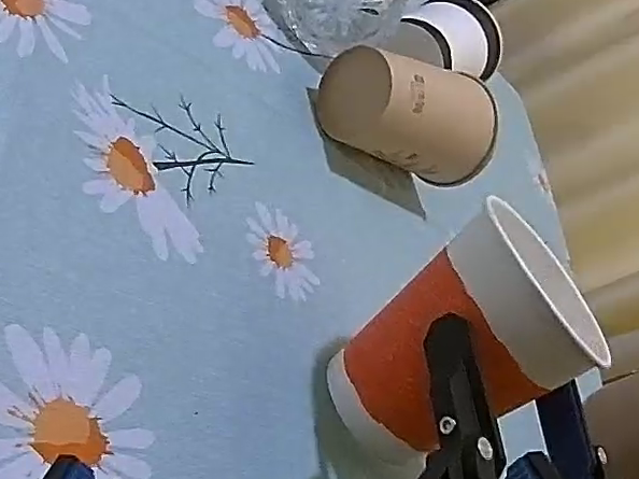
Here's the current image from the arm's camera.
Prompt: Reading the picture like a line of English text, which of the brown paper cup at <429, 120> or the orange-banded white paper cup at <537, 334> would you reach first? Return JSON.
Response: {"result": "the brown paper cup"}

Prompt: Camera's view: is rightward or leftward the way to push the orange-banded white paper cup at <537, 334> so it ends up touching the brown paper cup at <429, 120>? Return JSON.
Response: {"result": "leftward"}

